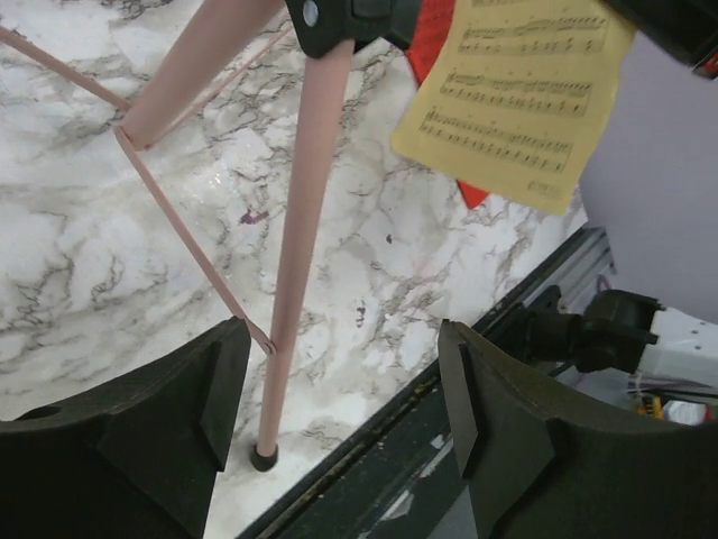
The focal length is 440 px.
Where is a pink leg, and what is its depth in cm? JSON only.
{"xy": [222, 27], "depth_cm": 15.2}
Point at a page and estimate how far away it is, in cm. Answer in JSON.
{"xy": [509, 112], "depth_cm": 36.1}
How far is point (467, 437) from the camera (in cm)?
11.8
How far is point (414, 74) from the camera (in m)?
0.479
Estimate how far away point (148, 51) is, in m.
0.301
